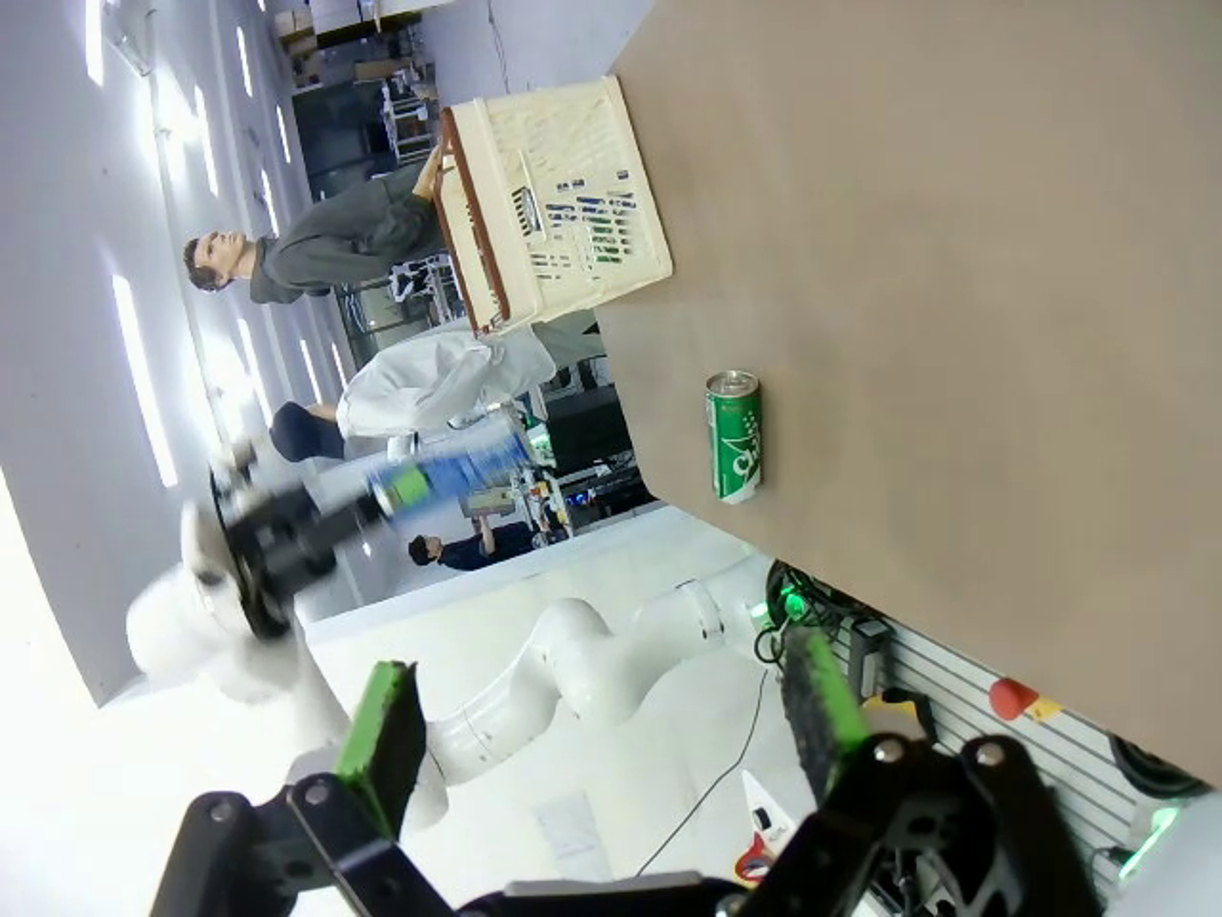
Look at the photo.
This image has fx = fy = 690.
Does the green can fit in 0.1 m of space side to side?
Yep
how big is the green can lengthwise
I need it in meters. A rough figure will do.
That's around 0.14 m.
